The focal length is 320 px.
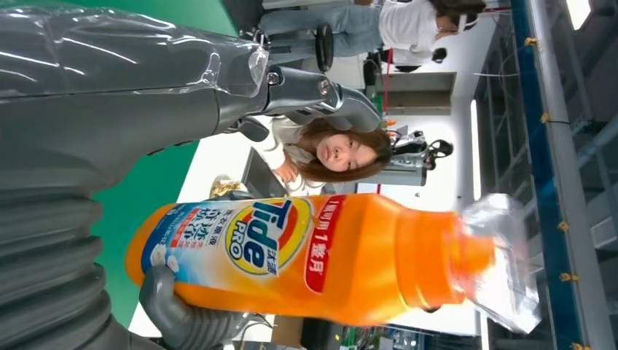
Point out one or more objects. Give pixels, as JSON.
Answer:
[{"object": "person", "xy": [342, 149]}, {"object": "bottle", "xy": [313, 256]}]

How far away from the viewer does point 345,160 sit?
98.3cm

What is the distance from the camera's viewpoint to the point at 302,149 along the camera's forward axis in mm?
1082
